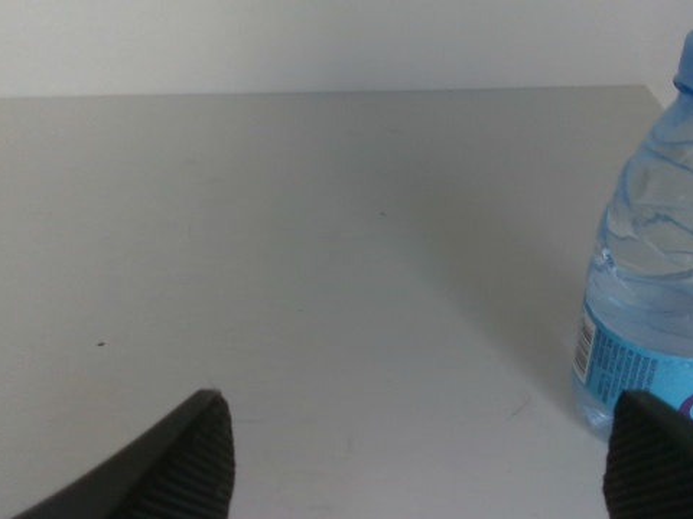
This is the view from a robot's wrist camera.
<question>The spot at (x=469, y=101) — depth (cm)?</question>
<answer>~58.6 centimeters</answer>
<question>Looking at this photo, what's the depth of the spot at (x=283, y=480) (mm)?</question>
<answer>~271 millimeters</answer>
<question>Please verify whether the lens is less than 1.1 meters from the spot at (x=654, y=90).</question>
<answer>yep</answer>
